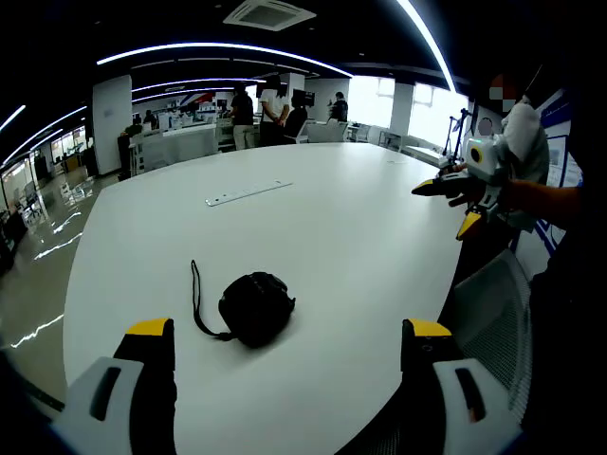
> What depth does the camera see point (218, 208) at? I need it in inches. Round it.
20 in.
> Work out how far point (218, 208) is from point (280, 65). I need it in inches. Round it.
Around 258 in.
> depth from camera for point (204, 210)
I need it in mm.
Somewhere near 500 mm.
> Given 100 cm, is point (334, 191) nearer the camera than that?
Yes
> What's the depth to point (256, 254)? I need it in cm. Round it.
The depth is 38 cm.
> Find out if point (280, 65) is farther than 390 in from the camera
No
